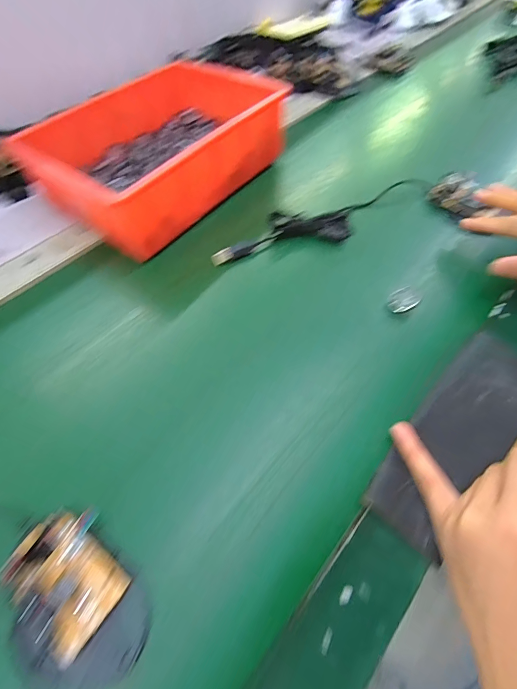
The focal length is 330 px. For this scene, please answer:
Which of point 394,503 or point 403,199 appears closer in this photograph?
point 394,503

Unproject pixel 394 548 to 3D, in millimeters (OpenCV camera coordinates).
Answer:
(94, 142, 226)

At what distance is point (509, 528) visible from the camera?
0.174 m

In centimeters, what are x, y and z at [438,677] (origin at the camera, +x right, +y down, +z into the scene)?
(16.2, 29.9, 28.9)

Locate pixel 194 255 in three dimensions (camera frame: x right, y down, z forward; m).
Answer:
(-0.076, -0.105, 0.393)

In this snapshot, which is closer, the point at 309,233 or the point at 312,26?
the point at 309,233

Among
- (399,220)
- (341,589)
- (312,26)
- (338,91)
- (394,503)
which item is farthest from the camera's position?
(312,26)

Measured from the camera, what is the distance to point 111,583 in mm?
212

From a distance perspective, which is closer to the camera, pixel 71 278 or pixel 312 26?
pixel 71 278

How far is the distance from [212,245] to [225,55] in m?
0.491

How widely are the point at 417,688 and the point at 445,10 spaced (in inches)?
47.50

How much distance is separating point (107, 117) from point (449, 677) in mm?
718

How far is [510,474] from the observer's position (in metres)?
0.193

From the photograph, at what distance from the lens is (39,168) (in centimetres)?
35.7

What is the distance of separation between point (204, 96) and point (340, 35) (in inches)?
19.53

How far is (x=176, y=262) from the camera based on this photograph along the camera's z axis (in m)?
0.386

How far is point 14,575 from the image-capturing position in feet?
0.675

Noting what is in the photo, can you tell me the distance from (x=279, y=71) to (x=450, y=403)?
0.629m

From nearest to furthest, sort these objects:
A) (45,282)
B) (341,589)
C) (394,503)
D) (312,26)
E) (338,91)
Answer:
(341,589), (394,503), (45,282), (338,91), (312,26)

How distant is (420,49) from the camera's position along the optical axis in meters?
0.723

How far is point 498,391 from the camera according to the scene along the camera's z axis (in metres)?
0.276

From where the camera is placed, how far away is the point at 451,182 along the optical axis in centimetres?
42.1

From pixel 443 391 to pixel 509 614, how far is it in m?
0.155
